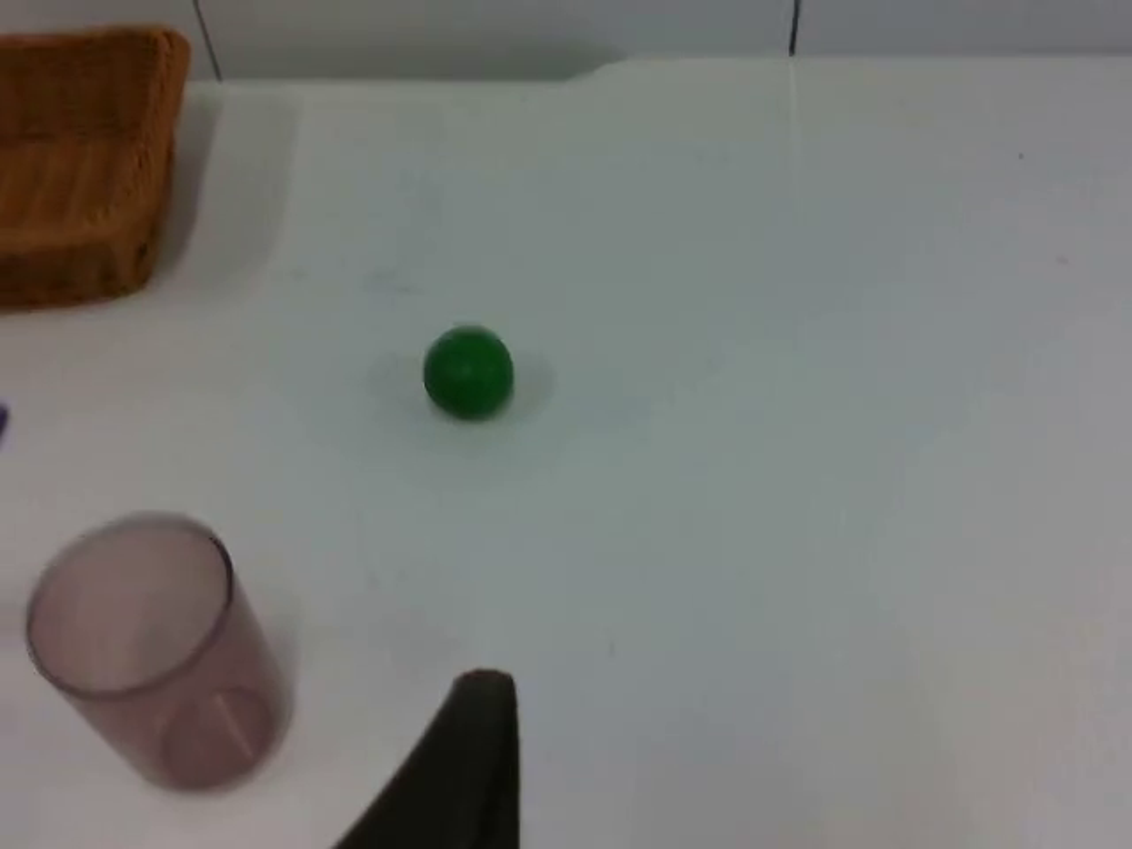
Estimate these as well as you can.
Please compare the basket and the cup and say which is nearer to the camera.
The cup.
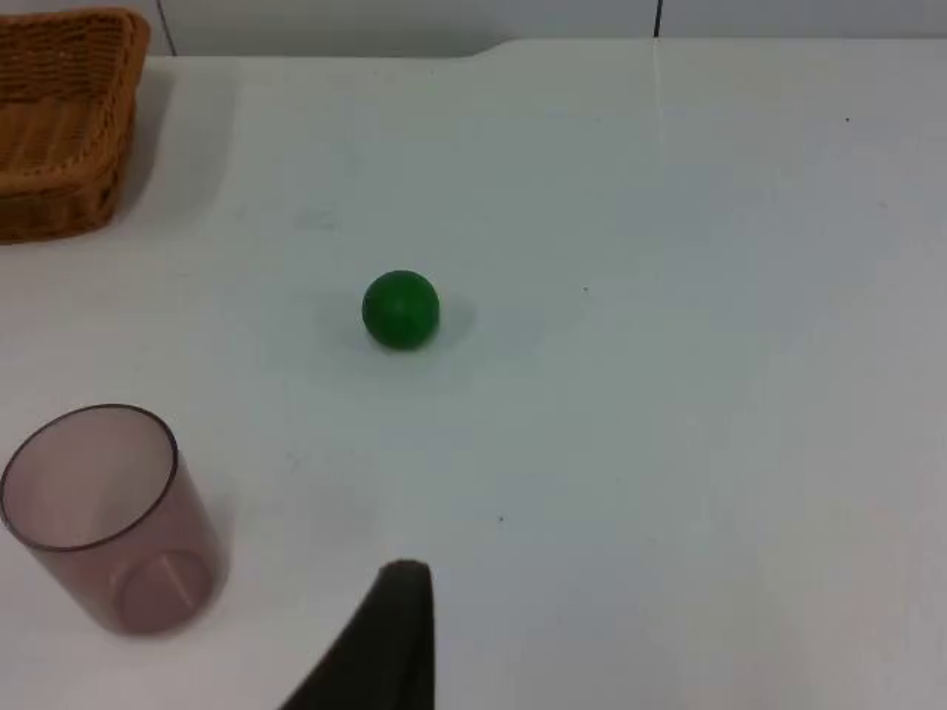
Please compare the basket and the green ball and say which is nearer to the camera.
The green ball.
